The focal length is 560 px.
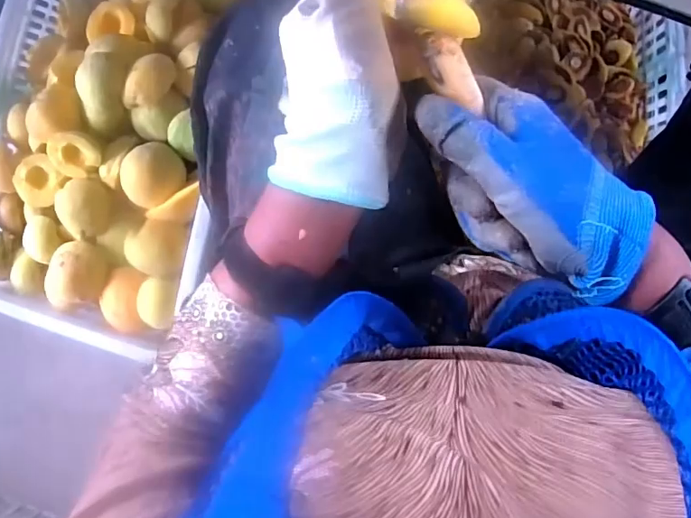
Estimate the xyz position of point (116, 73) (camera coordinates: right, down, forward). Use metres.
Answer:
(-0.233, -0.204, 0.527)

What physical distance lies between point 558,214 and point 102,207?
0.493 m

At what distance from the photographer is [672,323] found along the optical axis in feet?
0.832

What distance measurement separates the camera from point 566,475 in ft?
0.635

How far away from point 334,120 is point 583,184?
0.120m

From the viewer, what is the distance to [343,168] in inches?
10.19

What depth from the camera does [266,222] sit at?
280mm

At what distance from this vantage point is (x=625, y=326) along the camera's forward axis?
218mm

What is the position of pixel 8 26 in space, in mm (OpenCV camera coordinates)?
(-408, -315, 563)

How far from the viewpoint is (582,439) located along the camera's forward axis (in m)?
0.209

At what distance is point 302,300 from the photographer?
290 millimetres

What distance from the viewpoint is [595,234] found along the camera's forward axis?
0.809ft

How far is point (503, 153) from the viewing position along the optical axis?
25.3cm

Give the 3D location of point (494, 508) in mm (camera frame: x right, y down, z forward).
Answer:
(57, 90, 185)
